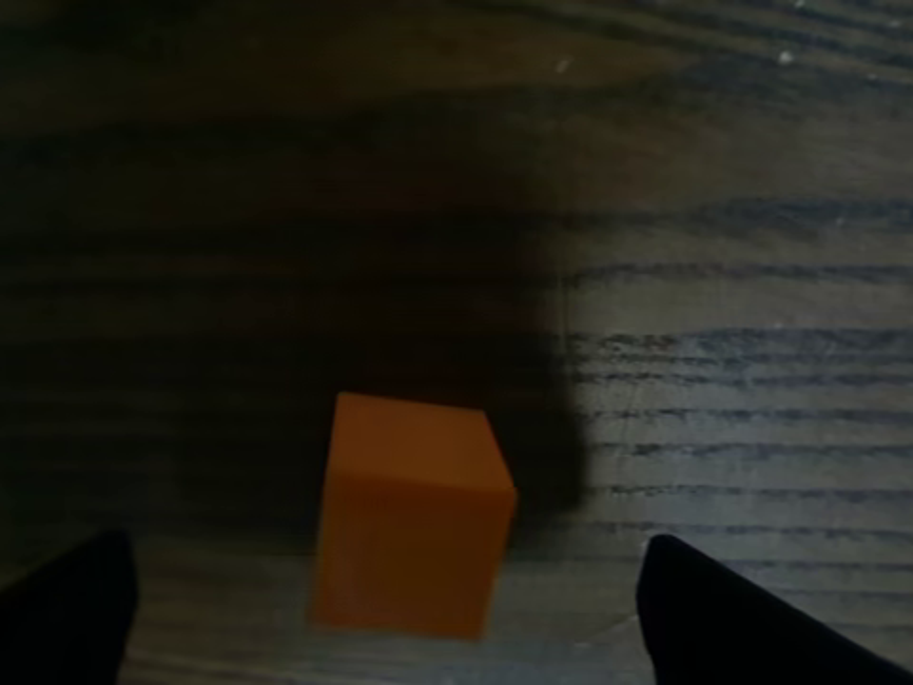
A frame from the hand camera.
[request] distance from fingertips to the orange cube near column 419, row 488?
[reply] About 0.022 m straight-line.
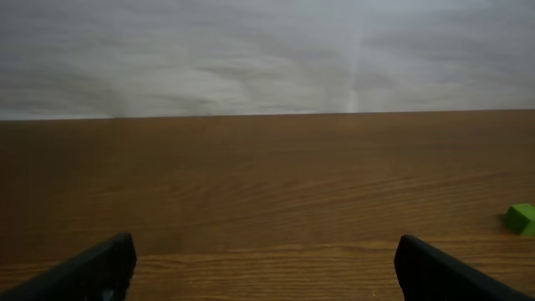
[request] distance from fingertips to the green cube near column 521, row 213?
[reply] About 0.390 m straight-line.
